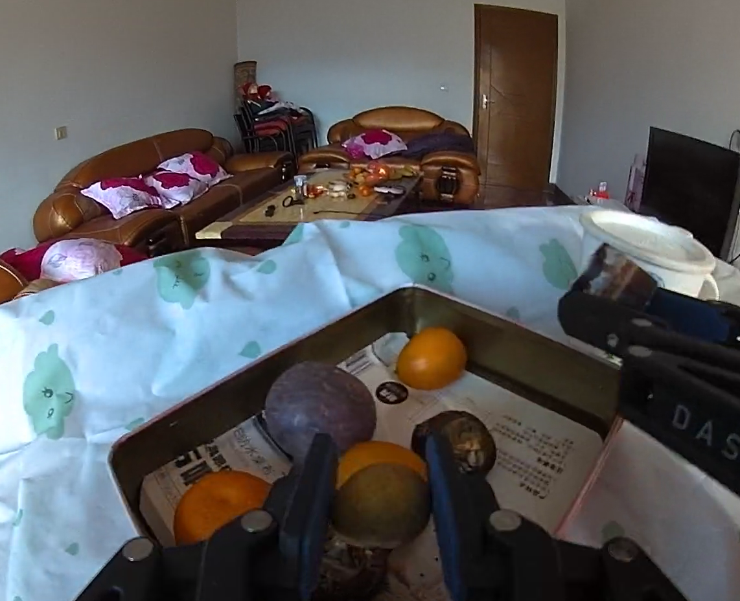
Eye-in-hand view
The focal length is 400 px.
**Question:** Checking: how far is pixel (112, 282) from the tin at (496, 328)?
(a) 5 in (b) 10 in
**Answer:** b

**Question:** Checking: how far is pixel (535, 416) from pixel (227, 294)?
(a) 5 in (b) 8 in
**Answer:** b

**Question:** Checking: how far is pixel (149, 365) from pixel (164, 296)? No need to be exact.
**Answer:** 2 in

**Question:** Checking: how far is pixel (526, 193) from pixel (402, 520)?
(a) 170 in (b) 41 in (c) 20 in (d) 84 in
**Answer:** a

**Question:** Is pixel (402, 520) nearer than 4.4 in to the camera or not?
(a) Yes (b) No
**Answer:** a

**Question:** What's the depth of pixel (149, 365) in this frame?
(a) 9 in (b) 4 in
**Answer:** a

**Question:** Does the gap between the lens and the tin at (496, 328) exceed 4.2 in?
(a) No (b) Yes
**Answer:** b

**Question:** please estimate depth for pixel (112, 282)
(a) 4 in (b) 1 in (c) 9 in (d) 2 in
**Answer:** c

